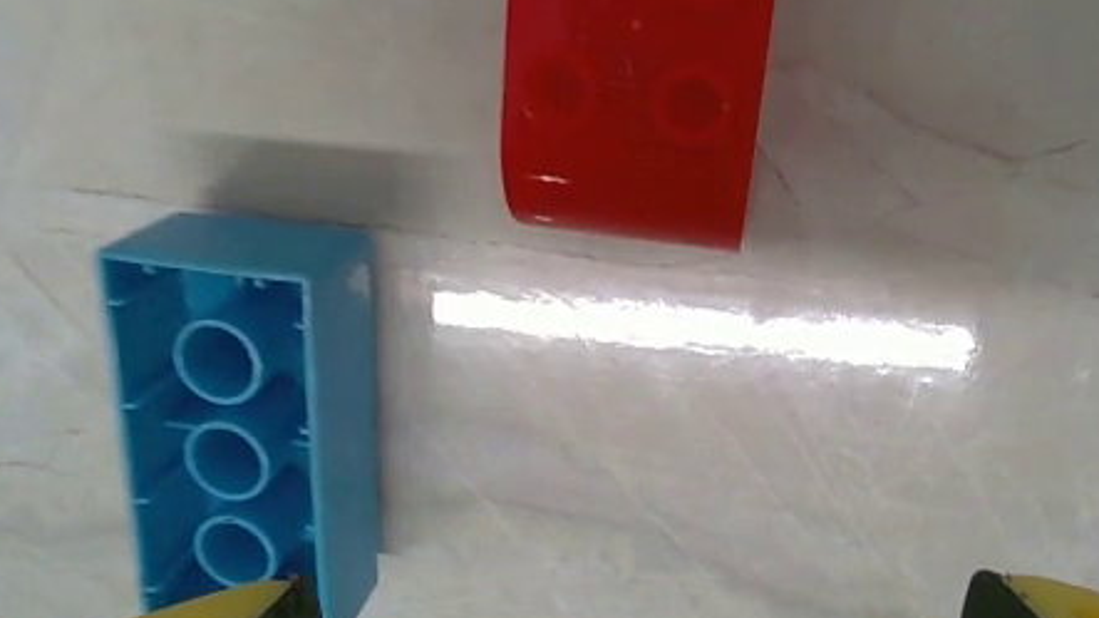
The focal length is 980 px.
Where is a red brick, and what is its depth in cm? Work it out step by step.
Position in the image: (643, 60)
Opposite edges: (504, 45), (767, 74)
Span in the image = sqrt((767 - 504)**2 + (74 - 45)**2) = 265 px
True span ~ 3.2 cm
Depth = focal length * true span / span in the image = 980 * 3.2 / 265 = 11.8 cm
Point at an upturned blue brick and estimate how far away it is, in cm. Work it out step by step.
Position in the image: (239, 420)
Opposite edges: (123, 438), (379, 433)
Span in the image = sqrt((379 - 123)**2 + (438 - 433)**2) = 256 px
True span ~ 3.6 cm
Depth = focal length * true span / span in the image = 980 * 3.6 / 256 = 13.8 cm
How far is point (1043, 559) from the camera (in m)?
0.150
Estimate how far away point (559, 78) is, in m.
0.118
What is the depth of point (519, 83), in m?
0.119
